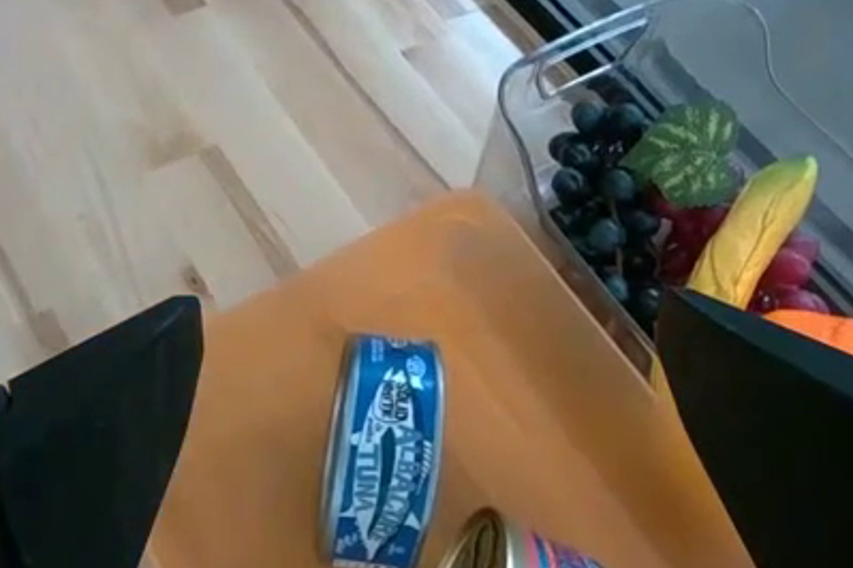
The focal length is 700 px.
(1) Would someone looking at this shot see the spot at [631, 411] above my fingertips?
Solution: No.
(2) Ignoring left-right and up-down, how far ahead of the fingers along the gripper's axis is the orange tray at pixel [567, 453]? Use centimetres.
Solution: 16.3 centimetres.
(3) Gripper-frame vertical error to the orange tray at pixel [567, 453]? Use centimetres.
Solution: 16.0 centimetres down.
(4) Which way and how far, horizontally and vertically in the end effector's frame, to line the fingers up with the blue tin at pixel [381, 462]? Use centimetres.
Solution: 1.1 centimetres to the left; 9.8 centimetres down.
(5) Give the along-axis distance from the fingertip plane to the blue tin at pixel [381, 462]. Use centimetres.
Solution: 8.4 centimetres.
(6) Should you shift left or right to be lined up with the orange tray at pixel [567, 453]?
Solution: Right.
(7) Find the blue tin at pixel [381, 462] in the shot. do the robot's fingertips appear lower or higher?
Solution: Higher.
